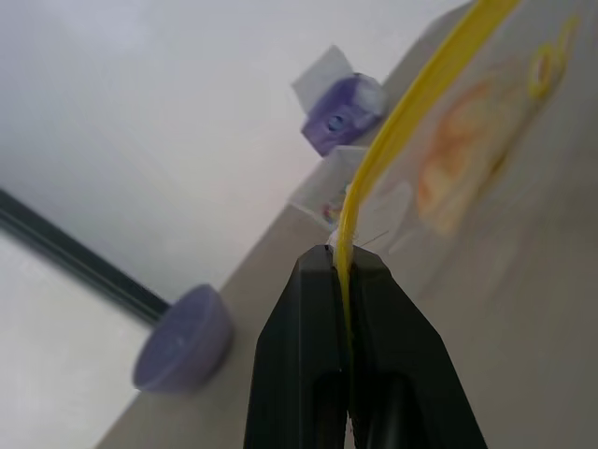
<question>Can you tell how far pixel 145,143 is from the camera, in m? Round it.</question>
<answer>~0.75 m</answer>
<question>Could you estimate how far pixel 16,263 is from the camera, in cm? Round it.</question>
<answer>~66 cm</answer>
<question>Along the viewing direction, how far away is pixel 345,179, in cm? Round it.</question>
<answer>~49 cm</answer>
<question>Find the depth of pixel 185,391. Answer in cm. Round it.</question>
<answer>~42 cm</answer>
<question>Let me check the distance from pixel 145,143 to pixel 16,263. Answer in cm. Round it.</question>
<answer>~32 cm</answer>
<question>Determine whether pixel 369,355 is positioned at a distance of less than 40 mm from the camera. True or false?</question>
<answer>false</answer>
